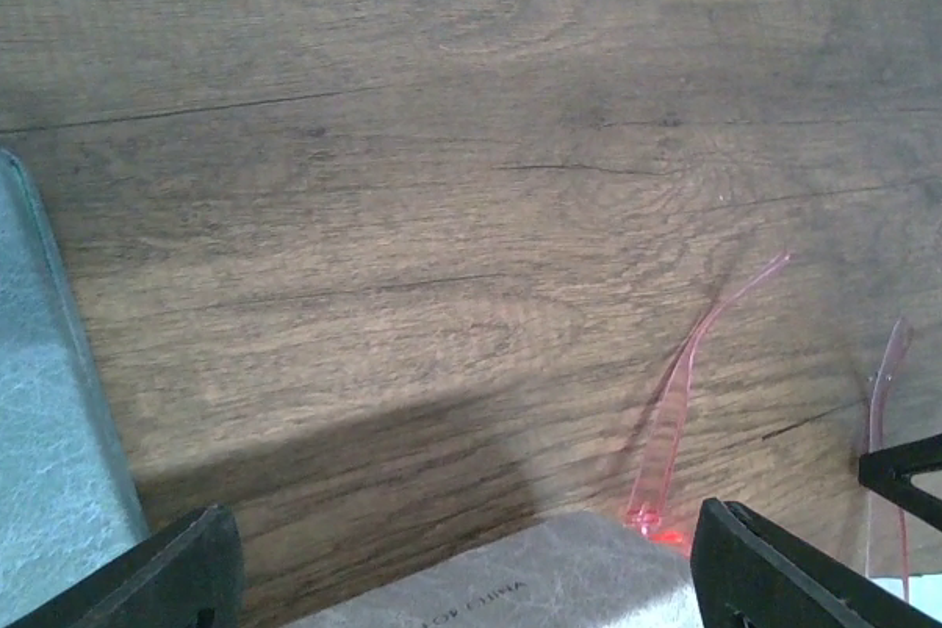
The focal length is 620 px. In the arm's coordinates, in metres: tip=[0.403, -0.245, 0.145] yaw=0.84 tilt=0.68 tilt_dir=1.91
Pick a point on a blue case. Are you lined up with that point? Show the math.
Blue case: at (49, 511)
Going straight down, the gripper lands at: (331, 466)
Error right in the image ≈ -0.080 m
Error up in the image ≈ -0.006 m
Image right, in the arm's axes = (cos(yaw), sin(yaw)) = (cos(0.84), sin(0.84)) = (0.667, 0.745)
Image up, in the arm's axes = (-sin(yaw), cos(yaw)) = (-0.745, 0.667)
Move = error right × image right + error up × image up = -0.080 × (0.667, 0.745) + (-0.006) × (-0.745, 0.667) = (-0.049, -0.064) m
Target = tip + move = (0.403, -0.245) + (-0.049, -0.064) = (0.354, -0.309) m
Distance to move = √((-0.049)² + (-0.064)²) = 0.081 m
Lined up (within 0.02 m)? 0.081 ≥ 0.02, so no
